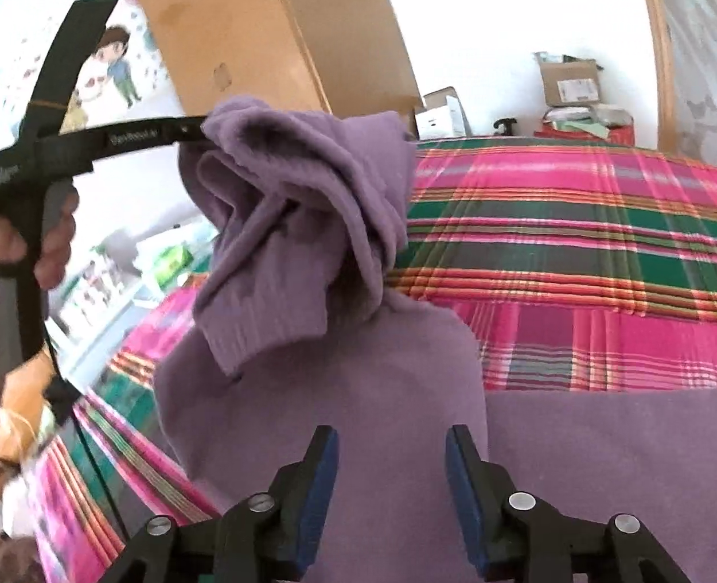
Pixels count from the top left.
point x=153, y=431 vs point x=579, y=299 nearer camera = point x=579, y=299
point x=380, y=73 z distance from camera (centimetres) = 116.9
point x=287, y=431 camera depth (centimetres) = 16.6
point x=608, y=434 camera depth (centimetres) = 11.2
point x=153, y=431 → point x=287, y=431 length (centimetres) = 15.6
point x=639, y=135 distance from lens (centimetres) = 88.7
